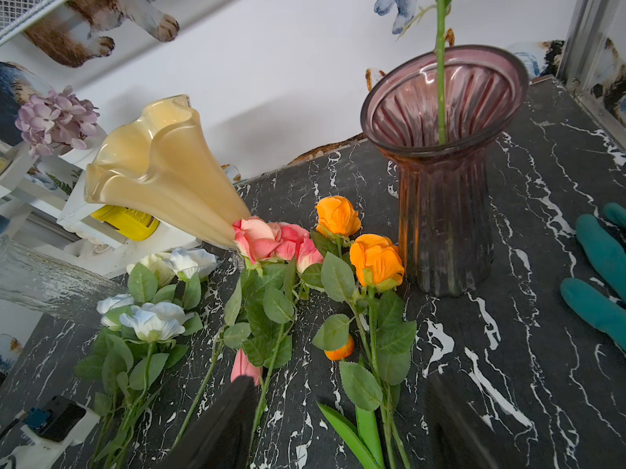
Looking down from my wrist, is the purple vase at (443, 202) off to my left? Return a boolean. false
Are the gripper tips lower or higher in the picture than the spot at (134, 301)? lower
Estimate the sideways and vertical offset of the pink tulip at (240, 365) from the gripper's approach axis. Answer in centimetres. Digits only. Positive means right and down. [-12.9, 18.8]
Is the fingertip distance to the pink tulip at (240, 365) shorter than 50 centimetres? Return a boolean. true
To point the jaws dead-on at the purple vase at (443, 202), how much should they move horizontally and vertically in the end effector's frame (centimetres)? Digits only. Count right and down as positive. [7.2, -2.1]
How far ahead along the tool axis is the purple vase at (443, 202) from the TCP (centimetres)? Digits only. 12.8
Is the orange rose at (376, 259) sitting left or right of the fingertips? right
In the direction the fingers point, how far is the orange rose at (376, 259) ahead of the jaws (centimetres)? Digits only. 20.3
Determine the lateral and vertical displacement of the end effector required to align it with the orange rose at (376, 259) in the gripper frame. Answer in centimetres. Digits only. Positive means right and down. [3.5, 7.2]
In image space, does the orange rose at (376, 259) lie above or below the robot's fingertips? above
